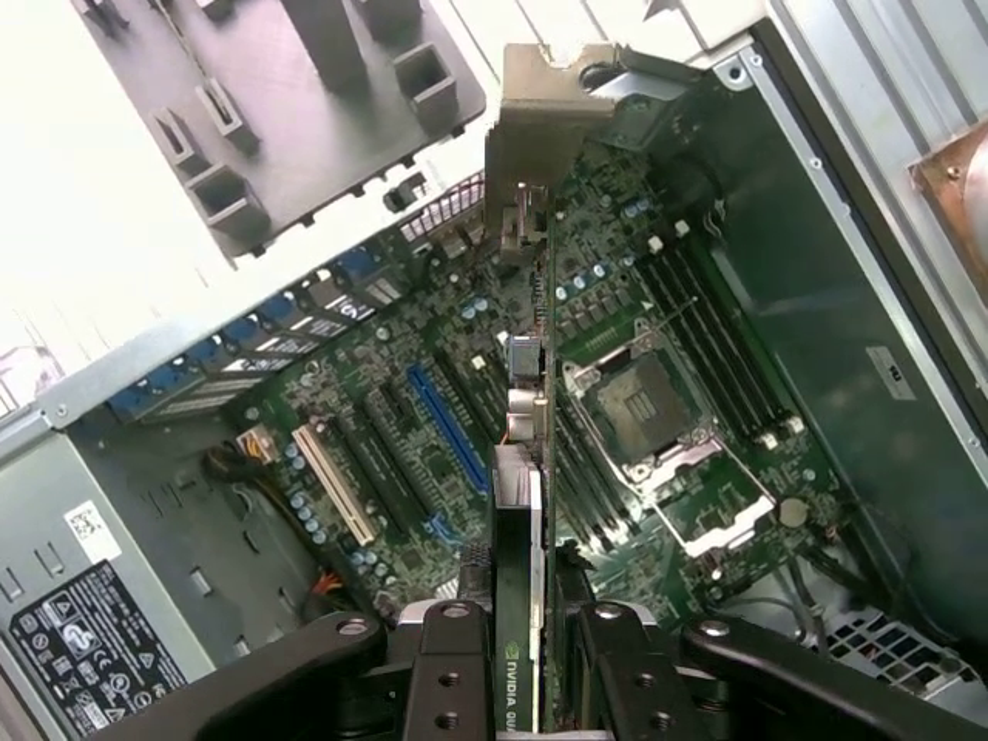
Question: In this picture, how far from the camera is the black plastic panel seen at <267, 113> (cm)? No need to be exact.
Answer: 41 cm

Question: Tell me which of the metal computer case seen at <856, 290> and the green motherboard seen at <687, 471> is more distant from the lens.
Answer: the green motherboard

